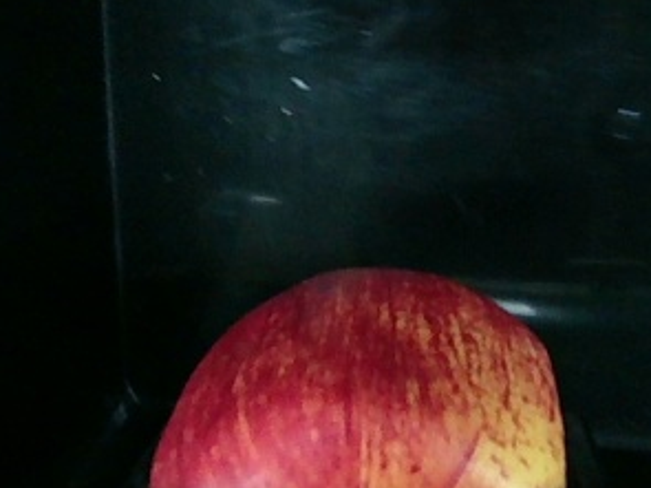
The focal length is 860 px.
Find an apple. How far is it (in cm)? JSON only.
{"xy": [358, 475], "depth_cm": 11.4}
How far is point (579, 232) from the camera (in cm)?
25.1
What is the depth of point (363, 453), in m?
0.115
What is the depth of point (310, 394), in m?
0.120
